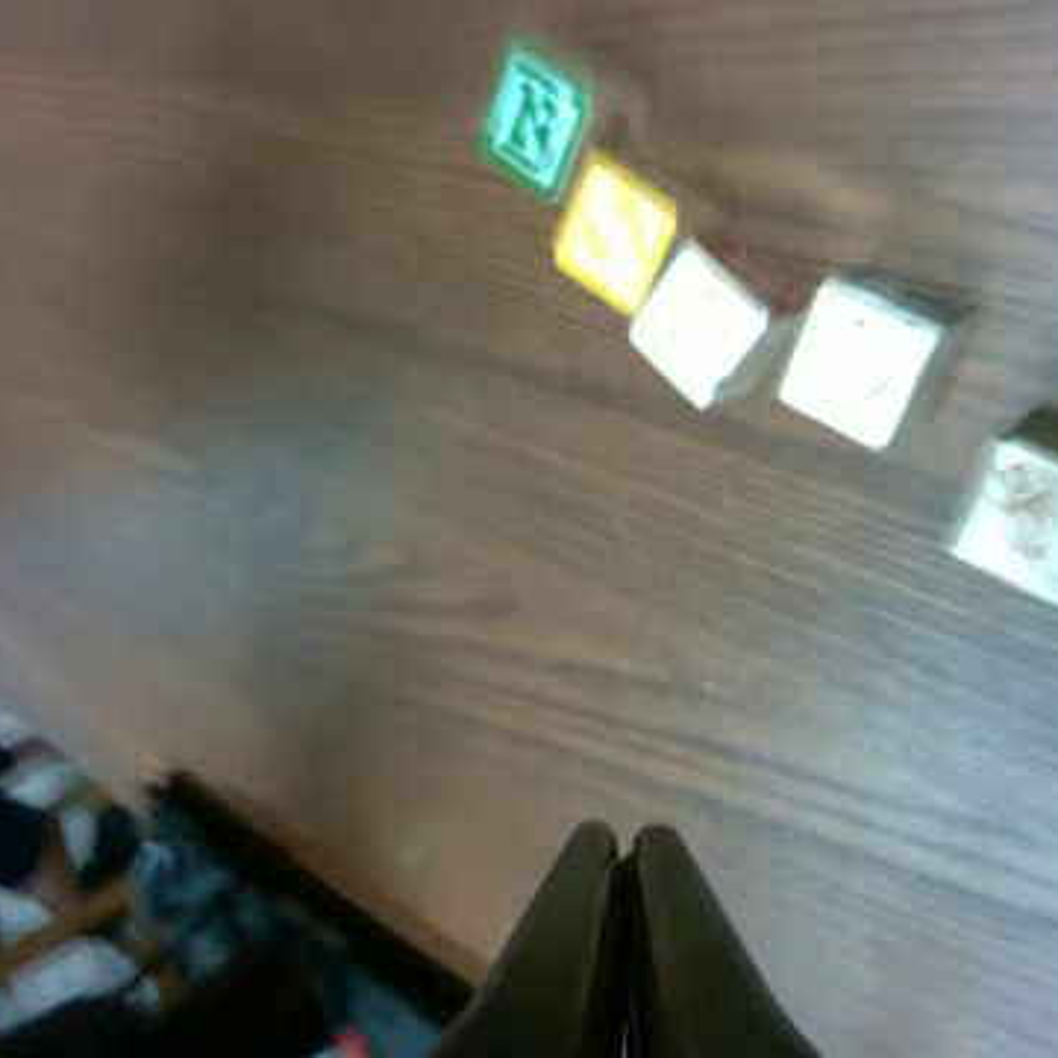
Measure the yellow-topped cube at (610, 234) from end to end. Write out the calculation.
Physical size ≈ 3.2 cm
Endpoints: (585, 286), (640, 176)
Apparent size = √((640 − 585)² + (286 − 176)²) = 123 px
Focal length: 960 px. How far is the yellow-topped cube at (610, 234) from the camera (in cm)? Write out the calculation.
Depth = focal length × physical size / apparent size = 960 × 3.2 / 123 = 25.0 cm
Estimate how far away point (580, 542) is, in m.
0.329
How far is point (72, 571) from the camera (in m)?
0.571
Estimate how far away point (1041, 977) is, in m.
0.274
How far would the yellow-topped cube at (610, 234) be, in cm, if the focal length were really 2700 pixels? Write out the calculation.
Depth = focal length × physical size / apparent size = 2700 × 3.2 / 123 = 70.2 cm
